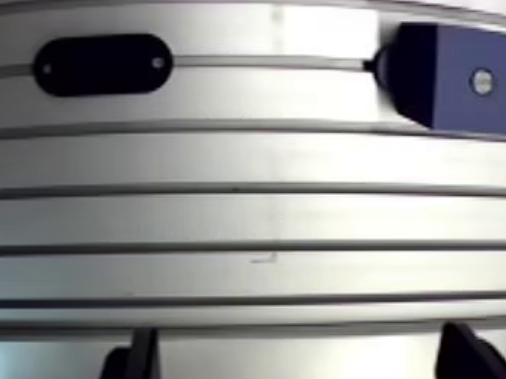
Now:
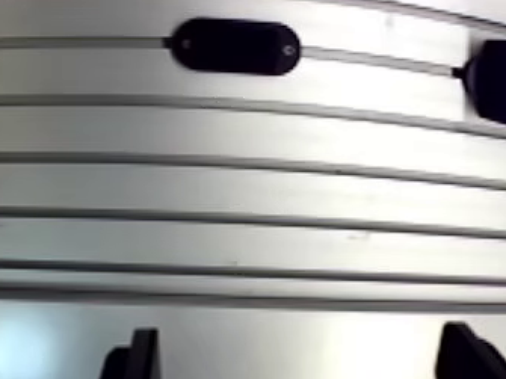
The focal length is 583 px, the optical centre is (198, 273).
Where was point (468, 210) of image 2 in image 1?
[396, 220]
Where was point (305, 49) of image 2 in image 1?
[179, 58]
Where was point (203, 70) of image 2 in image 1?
[68, 95]
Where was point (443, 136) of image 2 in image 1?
[357, 140]
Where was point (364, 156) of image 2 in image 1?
[263, 170]
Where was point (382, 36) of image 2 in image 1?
[271, 33]
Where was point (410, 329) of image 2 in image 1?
[335, 354]
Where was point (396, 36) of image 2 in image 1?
[287, 31]
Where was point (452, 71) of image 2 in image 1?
[362, 64]
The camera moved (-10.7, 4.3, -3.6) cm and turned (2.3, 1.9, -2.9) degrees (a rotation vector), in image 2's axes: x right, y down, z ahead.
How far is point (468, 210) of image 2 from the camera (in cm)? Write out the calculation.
Match in image 1: (396, 220)
Lens distortion: too large to triangulate
Estimated depth ~ 51.0 cm
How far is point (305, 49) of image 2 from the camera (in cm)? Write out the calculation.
Match in image 1: (179, 58)
Lens distortion: too large to triangulate
Estimated depth ~ 45.7 cm
